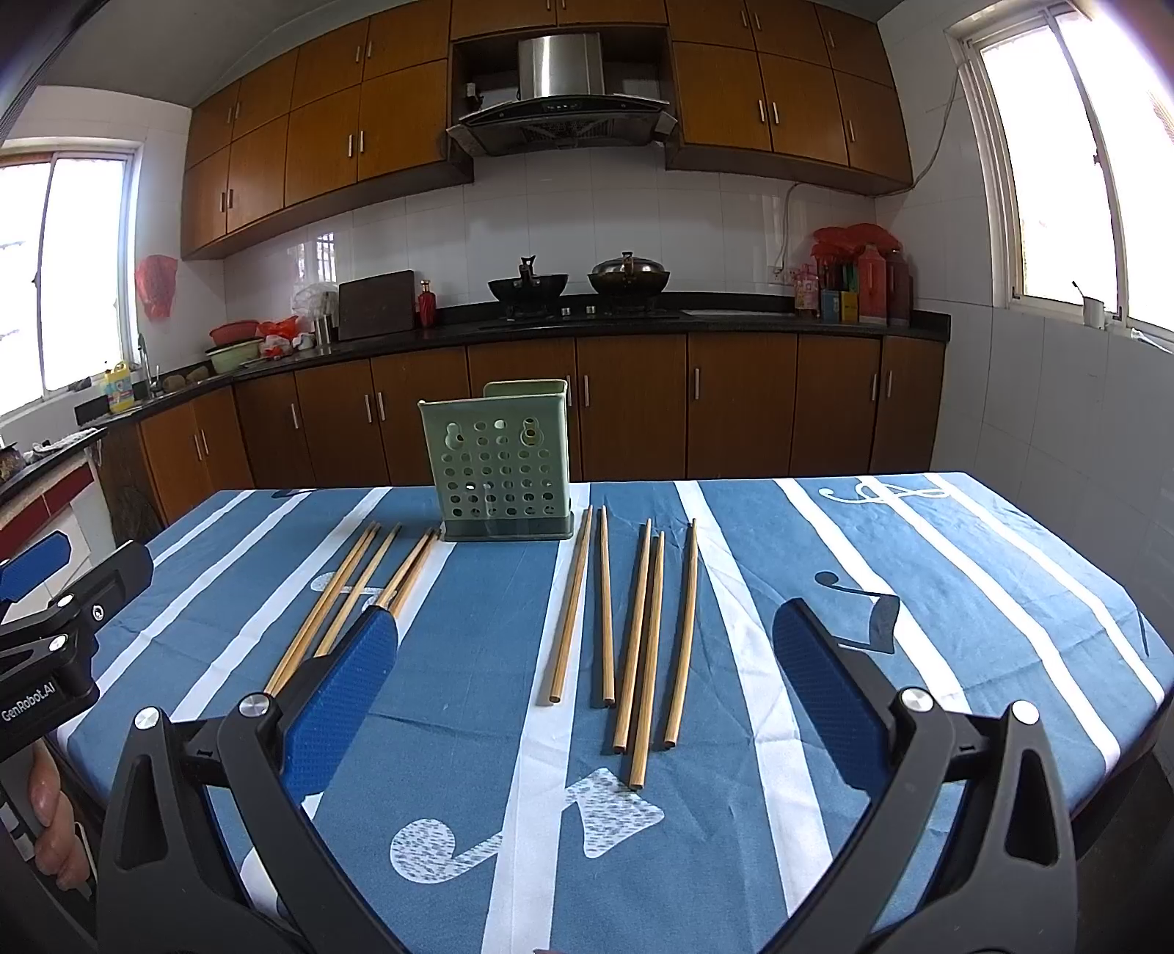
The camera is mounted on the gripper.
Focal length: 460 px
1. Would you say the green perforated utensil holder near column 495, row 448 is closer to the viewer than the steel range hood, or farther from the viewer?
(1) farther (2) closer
(2) closer
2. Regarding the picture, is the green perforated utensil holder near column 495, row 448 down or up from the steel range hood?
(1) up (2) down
(2) down
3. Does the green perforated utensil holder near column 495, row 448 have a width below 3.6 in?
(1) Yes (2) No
(2) No
